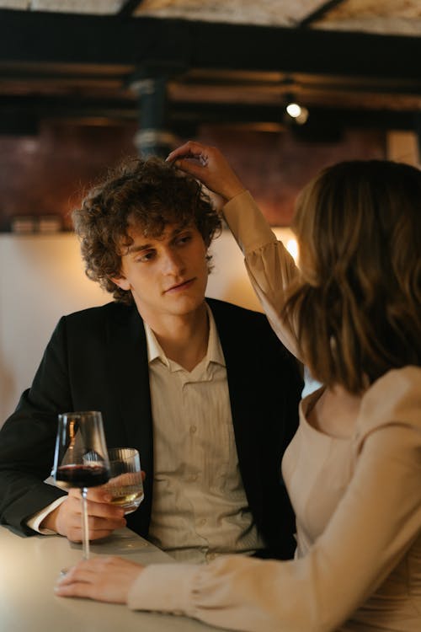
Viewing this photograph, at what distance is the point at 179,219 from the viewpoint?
2.32 m

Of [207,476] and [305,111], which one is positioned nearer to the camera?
[207,476]

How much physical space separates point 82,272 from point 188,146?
392 centimetres

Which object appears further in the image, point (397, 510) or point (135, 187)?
point (135, 187)

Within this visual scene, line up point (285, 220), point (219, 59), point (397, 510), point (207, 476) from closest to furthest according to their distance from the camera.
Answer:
point (397, 510) → point (207, 476) → point (219, 59) → point (285, 220)

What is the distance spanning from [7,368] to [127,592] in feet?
15.9

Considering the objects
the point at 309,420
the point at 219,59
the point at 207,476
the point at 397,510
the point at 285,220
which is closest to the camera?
the point at 397,510

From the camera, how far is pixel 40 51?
18.7 feet

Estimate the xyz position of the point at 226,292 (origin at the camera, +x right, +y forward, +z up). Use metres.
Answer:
(0.11, 6.05, 0.17)

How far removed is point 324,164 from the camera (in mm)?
9281

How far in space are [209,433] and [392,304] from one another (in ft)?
3.26

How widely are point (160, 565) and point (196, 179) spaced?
142 centimetres

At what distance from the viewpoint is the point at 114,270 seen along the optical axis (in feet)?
7.95

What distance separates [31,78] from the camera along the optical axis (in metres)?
6.57

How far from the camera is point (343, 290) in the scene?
4.44 ft

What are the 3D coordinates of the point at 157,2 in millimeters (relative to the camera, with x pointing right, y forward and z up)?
(-369, 5793, 2157)

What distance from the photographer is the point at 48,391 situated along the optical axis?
7.41ft

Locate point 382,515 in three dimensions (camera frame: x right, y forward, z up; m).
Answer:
(0.25, 1.22, -0.29)

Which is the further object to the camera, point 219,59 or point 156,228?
point 219,59

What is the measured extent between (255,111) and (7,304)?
149 inches

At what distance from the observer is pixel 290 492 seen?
1526 mm

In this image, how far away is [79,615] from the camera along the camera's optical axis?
1.41 metres

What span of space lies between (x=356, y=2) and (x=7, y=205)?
3.89m
